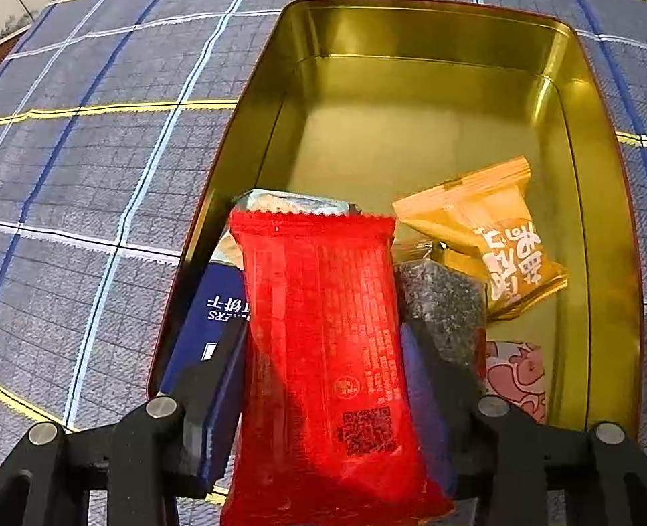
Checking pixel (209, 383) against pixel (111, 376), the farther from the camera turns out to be pixel (111, 376).
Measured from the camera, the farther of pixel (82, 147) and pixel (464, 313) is pixel (82, 147).
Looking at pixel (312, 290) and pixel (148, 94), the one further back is pixel (148, 94).
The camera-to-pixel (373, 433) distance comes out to 99 millimetres.
